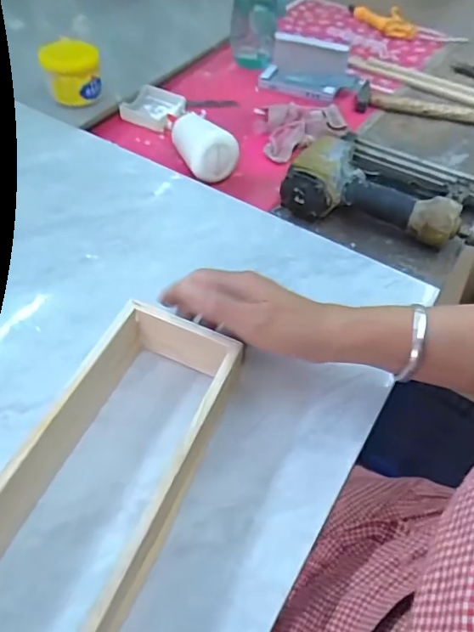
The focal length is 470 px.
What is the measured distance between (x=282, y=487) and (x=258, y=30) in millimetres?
820

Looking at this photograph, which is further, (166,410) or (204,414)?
(166,410)

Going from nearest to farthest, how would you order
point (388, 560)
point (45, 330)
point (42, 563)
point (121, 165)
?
point (42, 563)
point (388, 560)
point (45, 330)
point (121, 165)

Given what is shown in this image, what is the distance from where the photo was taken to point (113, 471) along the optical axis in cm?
36.3

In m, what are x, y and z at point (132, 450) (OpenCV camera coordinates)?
(-0.082, 0.106, 0.374)

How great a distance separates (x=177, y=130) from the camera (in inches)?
24.25

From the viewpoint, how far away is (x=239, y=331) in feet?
1.177

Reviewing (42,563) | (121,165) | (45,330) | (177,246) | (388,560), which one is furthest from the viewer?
(121,165)

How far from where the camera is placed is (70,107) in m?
0.675

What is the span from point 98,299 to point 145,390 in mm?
114

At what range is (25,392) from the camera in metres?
0.397

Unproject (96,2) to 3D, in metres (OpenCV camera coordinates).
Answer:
(-0.272, -0.608, 0.917)

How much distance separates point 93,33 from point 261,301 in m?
0.795

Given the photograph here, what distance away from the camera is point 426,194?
0.576 meters

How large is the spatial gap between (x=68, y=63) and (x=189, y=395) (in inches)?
20.11

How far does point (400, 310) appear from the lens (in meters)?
0.364

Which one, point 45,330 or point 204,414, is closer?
point 204,414

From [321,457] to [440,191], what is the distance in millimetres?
373

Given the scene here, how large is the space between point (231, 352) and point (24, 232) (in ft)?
0.994

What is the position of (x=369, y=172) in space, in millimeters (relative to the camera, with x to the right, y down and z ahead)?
(167, -181, 600)

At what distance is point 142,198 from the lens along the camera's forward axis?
1.835 feet

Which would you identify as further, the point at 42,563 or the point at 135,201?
the point at 135,201

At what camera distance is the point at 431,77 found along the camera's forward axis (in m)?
0.801
